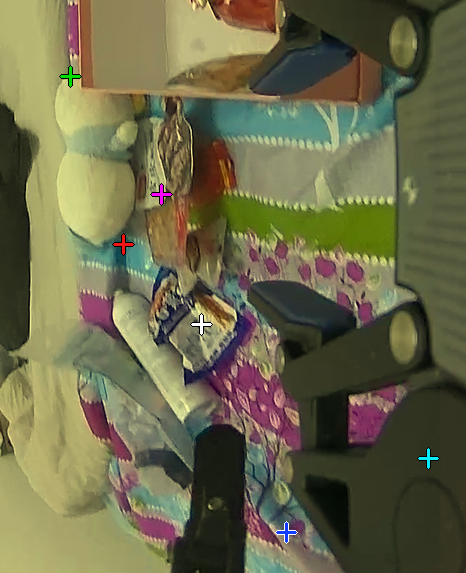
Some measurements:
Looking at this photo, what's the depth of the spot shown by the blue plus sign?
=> About 52.8cm.
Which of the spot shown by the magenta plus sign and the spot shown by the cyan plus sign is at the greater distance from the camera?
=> The spot shown by the magenta plus sign.
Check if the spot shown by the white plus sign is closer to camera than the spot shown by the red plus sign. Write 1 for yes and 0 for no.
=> 1
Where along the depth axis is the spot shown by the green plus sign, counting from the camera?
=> About 57.7cm.
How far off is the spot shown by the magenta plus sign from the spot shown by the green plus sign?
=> About 19.4cm.
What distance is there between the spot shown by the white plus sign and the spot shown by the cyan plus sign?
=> About 55.6cm.
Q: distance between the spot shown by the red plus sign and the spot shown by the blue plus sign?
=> About 46.7cm.
